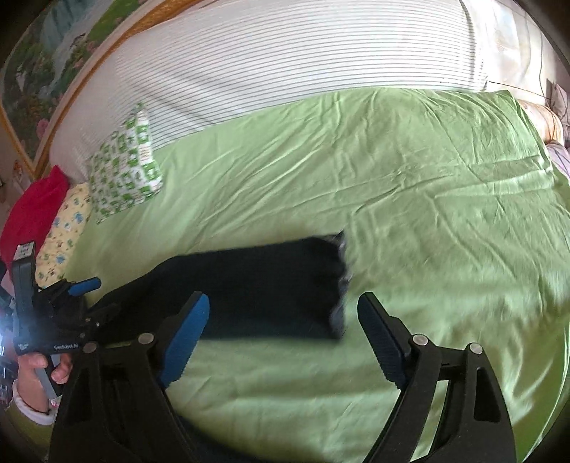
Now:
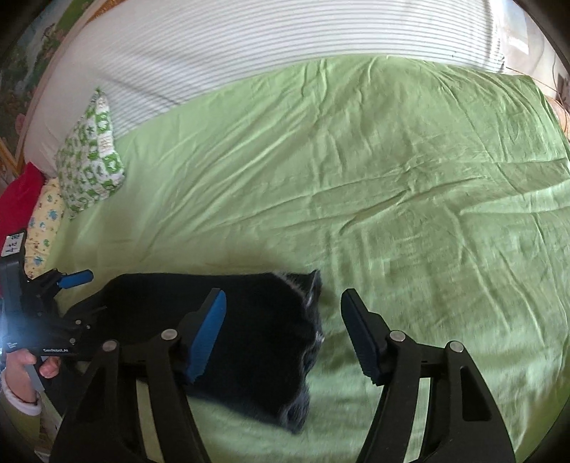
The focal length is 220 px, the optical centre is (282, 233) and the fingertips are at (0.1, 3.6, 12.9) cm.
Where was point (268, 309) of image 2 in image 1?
[313, 259]
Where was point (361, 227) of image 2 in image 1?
[369, 209]
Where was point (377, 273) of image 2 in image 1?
[382, 235]
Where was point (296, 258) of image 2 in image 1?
[328, 229]
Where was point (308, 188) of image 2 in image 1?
[332, 188]
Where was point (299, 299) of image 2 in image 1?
[335, 246]
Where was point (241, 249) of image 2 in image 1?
[287, 228]
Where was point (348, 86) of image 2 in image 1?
[356, 114]
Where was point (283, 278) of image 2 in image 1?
[322, 238]
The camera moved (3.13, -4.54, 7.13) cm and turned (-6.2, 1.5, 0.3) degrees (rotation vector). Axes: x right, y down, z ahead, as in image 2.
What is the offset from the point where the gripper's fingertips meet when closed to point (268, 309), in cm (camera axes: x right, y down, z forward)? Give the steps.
In image 1: (313, 259)
Lens distortion: small
Without the rotation = (313, 259) rotated by (6.2, -1.5, -0.3) degrees = (307, 235)
Shift in y = 235 − 309 = -74 px
Pixels from centre = 235 − 233 = 2 px
Depth = (focal length × move down − pixels from centre × move ahead) ÷ shift = (220 × (-4.54) − 2 × 7.13) ÷ (-74) = (-998.8 − 14.26) ÷ (-74) = -1013.06 ÷ (-74) = 13.7 cm
Right of the camera ≈ -0.9 cm
Down from the camera ≈ 4.9 cm
Offset = (right, down, depth) − fingertips = (-0.9, 4.9, 13.7) − (0.1, 3.6, 12.9) = (-1.0, 1.3, 0.8) cm
Between the fingers? maybe
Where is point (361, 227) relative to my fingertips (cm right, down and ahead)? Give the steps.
In image 1: (369, 209)
Lens distortion: small
Without the rotation = (369, 209) rotated by (6.2, -1.5, -0.3) degrees = (364, 184)
Shift in y = 184 − 227 = -43 px
Pixels from centre = 184 − 233 = -49 px
Depth = (focal length × move down − pixels from centre × move ahead) ÷ shift = (220 × (-4.54) − (-49) × 7.13) ÷ (-43) = (-998.8 − (-349.37)) ÷ (-43) = -649.43 ÷ (-43) = 15.1 cm
Right of the camera ≈ 5.7 cm
Down from the camera ≈ -0.4 cm
Offset = (right, down, depth) − fingertips = (5.7, -0.4, 15.1) − (0.1, 3.6, 12.9) = (5.6, -4.0, 2.2) cm
Between the fingers? no
